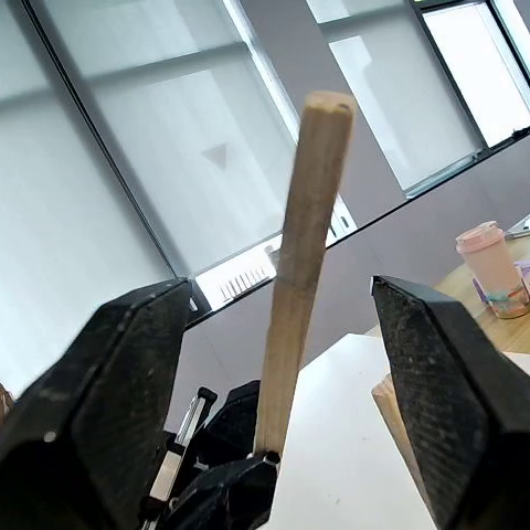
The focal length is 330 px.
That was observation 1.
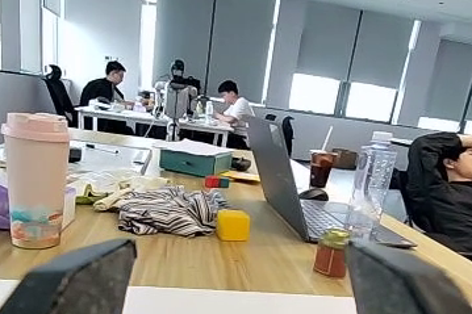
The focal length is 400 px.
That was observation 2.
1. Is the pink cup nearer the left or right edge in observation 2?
left
